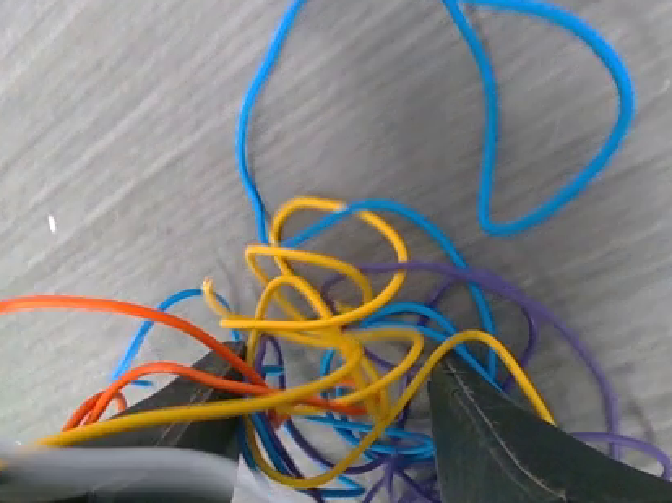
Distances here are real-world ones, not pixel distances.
1. Distance, point <88, 487> to point <142, 430>? Use a full sentence.
The 3D distance between point <88, 487> and point <142, 430> comes to 26 mm.
2. Depth estimate for point <434, 86>, please. Use a full sentence.
The distance from the camera to point <434, 86> is 136 mm.
3. Guess how far point <88, 487> is from the lens. Use a full sentence.
The scene depth at point <88, 487> is 67 mm.
